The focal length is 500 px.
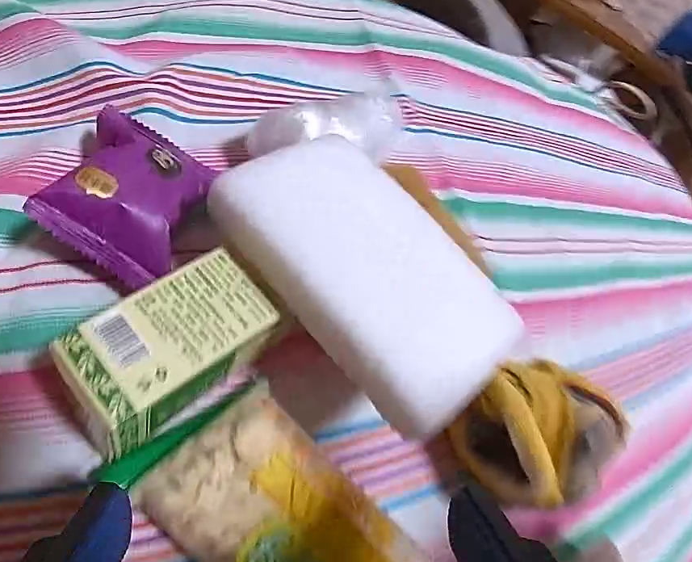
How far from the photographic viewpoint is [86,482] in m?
0.123

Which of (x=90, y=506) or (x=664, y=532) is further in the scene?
(x=664, y=532)

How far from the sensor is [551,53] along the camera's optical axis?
2.757 feet

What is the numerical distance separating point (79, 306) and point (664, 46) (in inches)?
71.74

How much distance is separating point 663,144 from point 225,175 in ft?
6.404

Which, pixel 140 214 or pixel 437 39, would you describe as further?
pixel 437 39

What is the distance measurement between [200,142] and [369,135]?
7.3 centimetres

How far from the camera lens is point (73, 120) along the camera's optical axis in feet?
0.596

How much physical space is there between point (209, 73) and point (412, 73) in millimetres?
139

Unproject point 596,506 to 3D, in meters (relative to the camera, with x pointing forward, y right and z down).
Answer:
(0.202, 0.126, 0.104)

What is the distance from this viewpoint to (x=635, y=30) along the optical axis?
0.954 metres

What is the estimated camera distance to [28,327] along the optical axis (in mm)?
137

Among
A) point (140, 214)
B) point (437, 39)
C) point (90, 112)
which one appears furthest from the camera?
point (437, 39)

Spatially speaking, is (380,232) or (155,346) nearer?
(155,346)

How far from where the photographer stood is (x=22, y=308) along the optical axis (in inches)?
5.48

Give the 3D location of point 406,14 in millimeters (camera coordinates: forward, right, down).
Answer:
(333, 50, -200)

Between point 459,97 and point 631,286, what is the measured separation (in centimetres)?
17.6

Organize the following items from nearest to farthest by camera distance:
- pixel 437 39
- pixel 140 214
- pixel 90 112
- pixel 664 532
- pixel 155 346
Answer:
pixel 155 346 → pixel 140 214 → pixel 90 112 → pixel 664 532 → pixel 437 39

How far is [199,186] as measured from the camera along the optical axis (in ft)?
0.553

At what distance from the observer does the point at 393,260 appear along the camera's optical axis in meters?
0.148

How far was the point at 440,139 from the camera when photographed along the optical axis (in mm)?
284

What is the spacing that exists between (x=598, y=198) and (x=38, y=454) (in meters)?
0.390

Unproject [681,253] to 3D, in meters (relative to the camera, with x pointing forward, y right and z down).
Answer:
(0.400, 0.325, -0.038)
